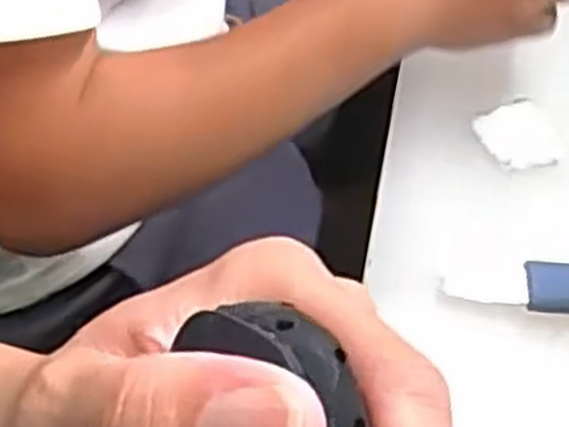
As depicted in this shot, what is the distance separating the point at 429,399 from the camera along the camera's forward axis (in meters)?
0.185

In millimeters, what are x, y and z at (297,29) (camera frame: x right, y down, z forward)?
(7, -94, 492)

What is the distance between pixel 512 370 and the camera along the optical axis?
1.580ft

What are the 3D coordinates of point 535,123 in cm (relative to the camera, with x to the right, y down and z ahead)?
(15.7, -5.6, 59.3)

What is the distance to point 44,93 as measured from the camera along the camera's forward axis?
446mm

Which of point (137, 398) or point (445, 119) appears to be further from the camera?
point (445, 119)

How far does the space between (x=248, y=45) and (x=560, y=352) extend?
22.5 centimetres

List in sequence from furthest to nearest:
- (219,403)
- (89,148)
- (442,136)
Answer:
(442,136)
(89,148)
(219,403)

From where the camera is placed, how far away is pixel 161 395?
0.550 feet

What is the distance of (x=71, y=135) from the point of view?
0.464 m

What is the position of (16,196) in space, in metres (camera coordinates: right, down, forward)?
(-0.132, -0.008, 0.474)

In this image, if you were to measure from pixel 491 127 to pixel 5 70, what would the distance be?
302 millimetres

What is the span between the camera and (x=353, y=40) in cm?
49.4

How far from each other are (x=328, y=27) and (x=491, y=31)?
0.115m

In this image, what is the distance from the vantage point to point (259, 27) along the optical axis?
50.0cm

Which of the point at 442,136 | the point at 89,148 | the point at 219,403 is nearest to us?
the point at 219,403

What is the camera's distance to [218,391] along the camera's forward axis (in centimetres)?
16.4

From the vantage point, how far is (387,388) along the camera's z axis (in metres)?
0.183

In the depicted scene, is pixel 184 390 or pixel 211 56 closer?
pixel 184 390

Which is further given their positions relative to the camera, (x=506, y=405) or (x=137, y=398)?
(x=506, y=405)

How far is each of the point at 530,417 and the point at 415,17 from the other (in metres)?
0.219

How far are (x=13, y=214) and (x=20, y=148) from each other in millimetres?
39

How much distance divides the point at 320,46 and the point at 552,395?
0.697ft
